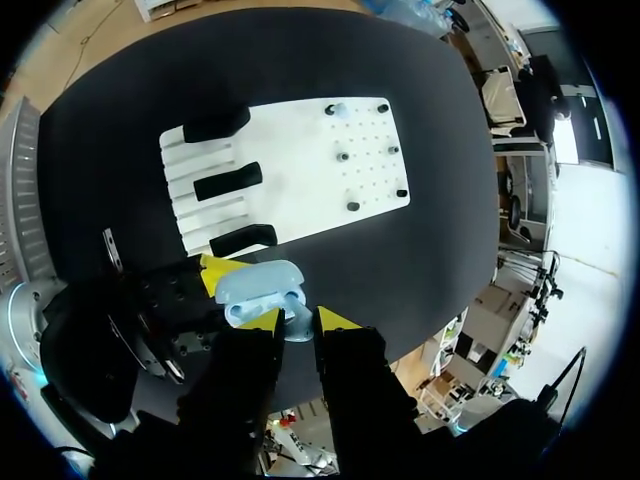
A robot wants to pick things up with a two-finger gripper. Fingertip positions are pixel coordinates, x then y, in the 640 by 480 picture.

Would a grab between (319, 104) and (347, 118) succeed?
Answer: Yes

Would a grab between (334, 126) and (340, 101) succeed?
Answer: Yes

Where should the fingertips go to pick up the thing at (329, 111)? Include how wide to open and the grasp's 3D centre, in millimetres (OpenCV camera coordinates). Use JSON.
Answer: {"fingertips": [[329, 122], [337, 102]], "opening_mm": 30, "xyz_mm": [31, -141, 217]}

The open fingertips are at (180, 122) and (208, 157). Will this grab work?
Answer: Yes

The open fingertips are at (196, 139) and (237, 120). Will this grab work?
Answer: No

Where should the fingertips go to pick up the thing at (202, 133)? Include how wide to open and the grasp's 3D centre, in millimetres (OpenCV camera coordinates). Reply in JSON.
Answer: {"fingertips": [[215, 110], [219, 150]], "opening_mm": 47, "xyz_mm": [-92, -105, 183]}

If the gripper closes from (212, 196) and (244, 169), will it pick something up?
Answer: No

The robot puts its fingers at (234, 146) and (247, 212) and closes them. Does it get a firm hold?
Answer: Yes

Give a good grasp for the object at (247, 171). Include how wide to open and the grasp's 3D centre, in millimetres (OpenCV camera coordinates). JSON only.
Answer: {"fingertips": [[223, 162], [233, 202]], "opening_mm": 42, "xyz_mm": [-79, -50, 197]}

